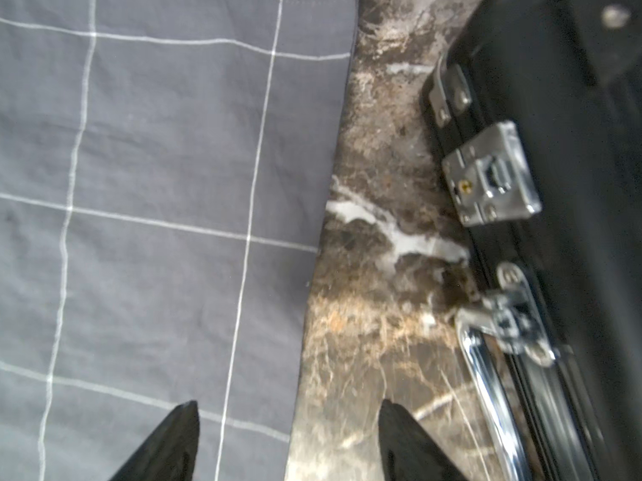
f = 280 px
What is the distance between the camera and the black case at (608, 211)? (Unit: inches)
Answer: 3.4
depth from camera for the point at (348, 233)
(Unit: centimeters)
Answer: 14.8
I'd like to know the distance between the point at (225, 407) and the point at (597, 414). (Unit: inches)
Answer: 5.7
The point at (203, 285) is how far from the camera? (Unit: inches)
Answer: 5.7
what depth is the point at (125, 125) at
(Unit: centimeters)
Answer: 14.5
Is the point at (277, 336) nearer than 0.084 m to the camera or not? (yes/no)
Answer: No
